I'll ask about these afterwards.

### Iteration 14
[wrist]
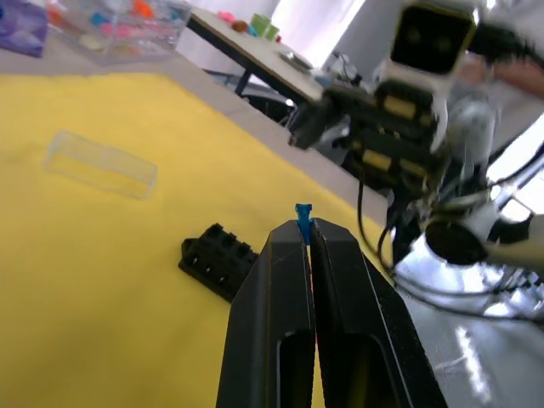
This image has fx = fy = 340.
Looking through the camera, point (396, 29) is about 20.0cm away.
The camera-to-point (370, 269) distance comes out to 7.1cm.
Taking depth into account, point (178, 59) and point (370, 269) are 80.1cm apart.
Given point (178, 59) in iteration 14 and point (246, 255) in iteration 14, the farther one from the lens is point (178, 59) in iteration 14.

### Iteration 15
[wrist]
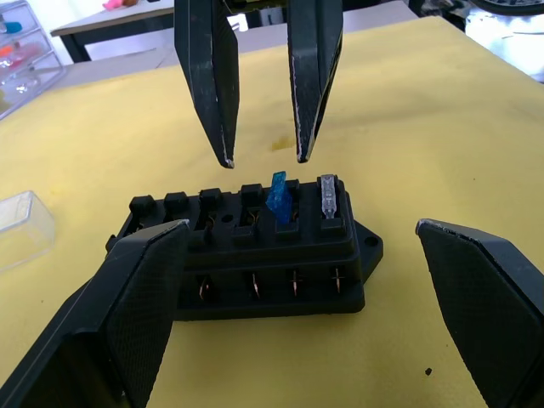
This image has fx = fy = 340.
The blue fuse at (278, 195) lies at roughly 11.8cm from the camera.

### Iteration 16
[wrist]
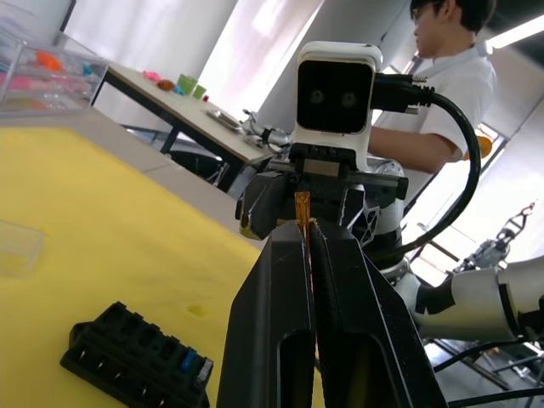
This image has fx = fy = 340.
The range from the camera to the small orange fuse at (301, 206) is 10.3cm.
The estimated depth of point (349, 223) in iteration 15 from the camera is 11.3cm.
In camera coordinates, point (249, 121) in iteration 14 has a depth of 68.8cm.
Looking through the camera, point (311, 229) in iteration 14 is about 9.2cm away.
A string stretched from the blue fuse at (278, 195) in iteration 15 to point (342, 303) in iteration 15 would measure 4.3cm.
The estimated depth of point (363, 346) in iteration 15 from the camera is 10.6cm.
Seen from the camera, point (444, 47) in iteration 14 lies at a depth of 19.3cm.
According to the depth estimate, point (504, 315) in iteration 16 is 28.0cm from the camera.
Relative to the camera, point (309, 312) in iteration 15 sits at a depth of 11.7cm.
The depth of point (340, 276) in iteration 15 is 11.3cm.
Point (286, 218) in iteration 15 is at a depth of 11.7cm.
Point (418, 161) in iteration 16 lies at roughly 85.7cm from the camera.
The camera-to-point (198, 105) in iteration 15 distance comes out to 11.5cm.
